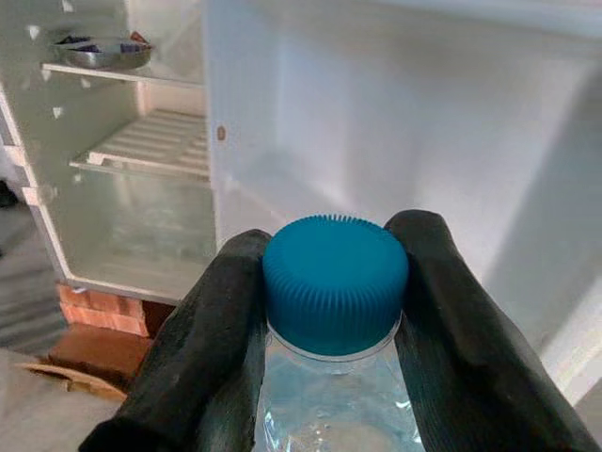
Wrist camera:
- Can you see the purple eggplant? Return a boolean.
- False
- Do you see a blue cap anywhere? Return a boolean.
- True
